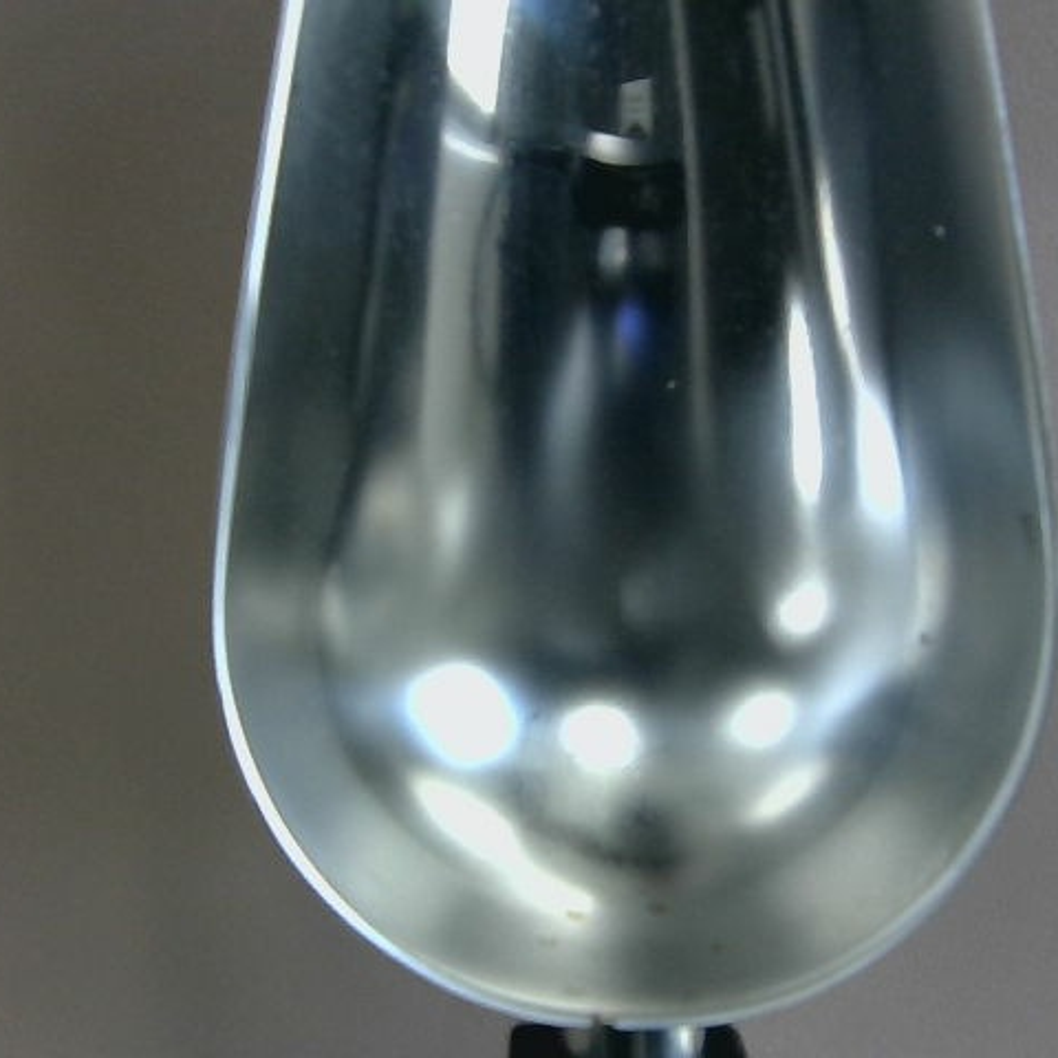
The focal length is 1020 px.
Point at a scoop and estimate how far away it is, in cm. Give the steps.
Position in the image: (633, 567)
Edge pixels: (221, 527), (1050, 527)
Size in pixels = 1050 - 221 = 829 px
Physical size ≈ 14.0 cm
Depth = focal length · physical size / size in pixels = 1020 · 14.0 / 829 = 17.2 cm
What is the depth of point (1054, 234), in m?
0.166
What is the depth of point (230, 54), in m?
0.159
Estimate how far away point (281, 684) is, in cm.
16.7
